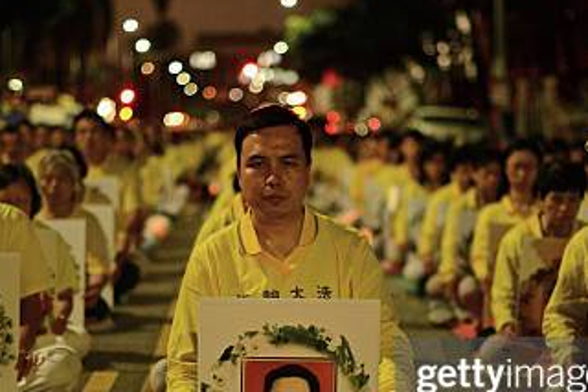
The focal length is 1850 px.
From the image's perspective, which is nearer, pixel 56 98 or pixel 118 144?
pixel 118 144

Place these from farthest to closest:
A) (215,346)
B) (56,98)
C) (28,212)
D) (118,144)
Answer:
1. (56,98)
2. (118,144)
3. (28,212)
4. (215,346)

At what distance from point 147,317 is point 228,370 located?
32.0ft

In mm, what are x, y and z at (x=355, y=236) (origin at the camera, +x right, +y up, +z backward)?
(261, -171, -7819)

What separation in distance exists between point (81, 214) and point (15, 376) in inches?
173

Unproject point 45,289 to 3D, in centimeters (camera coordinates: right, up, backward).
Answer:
(-142, -53, -1050)

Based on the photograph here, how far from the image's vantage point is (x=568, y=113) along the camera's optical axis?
43.2 m

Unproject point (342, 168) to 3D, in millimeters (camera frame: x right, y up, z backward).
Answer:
(981, 554, -37236)

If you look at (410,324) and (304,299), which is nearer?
(304,299)

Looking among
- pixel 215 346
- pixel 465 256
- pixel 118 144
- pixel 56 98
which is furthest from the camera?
pixel 56 98

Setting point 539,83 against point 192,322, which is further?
point 539,83

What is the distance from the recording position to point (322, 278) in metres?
7.73

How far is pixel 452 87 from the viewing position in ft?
230

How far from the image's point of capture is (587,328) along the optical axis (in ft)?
32.9

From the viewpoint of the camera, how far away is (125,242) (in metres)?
18.3

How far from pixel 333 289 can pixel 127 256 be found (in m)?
11.1

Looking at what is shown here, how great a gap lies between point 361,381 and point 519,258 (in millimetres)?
4560

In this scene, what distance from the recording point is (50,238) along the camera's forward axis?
11.3m

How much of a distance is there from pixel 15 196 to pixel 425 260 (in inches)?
294

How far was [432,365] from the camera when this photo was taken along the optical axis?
44.0 ft

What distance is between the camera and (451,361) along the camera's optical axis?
13.5 m

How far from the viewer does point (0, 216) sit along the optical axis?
10.4 m

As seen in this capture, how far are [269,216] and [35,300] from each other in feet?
10.3
